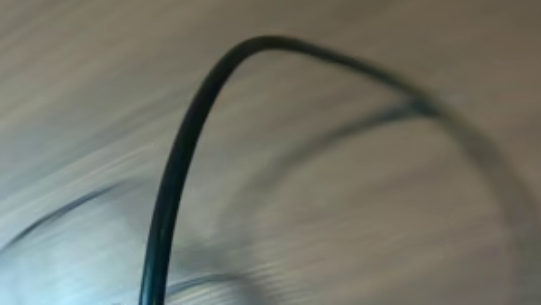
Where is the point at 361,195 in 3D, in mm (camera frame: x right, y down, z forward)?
(48, 23, 343)

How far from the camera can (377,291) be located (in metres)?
0.33

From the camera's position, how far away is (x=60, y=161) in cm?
41.3

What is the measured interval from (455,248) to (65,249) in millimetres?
247

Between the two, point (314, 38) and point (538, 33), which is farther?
point (314, 38)

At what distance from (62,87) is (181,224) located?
0.486 feet

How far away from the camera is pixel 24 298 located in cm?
40.3

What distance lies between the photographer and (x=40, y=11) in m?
0.45

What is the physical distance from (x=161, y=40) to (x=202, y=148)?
0.09m

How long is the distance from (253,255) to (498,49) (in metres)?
0.17

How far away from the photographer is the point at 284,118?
36.6 cm

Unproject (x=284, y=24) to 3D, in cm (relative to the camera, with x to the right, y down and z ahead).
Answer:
(0.7, -8.1, 37.7)

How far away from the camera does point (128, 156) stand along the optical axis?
39.6 centimetres

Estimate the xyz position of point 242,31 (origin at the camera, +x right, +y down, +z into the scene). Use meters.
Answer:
(-0.019, -0.079, 0.385)

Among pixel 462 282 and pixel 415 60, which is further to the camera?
pixel 415 60

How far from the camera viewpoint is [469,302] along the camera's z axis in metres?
0.32

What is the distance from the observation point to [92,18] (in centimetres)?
42.8

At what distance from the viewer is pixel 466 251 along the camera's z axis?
32.3 centimetres

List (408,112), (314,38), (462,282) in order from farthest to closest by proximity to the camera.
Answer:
(314,38), (408,112), (462,282)

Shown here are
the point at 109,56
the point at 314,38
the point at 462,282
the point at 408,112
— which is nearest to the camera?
the point at 462,282

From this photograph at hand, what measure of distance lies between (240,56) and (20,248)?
21.4 cm

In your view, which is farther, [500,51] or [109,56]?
[109,56]

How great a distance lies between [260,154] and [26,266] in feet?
0.64
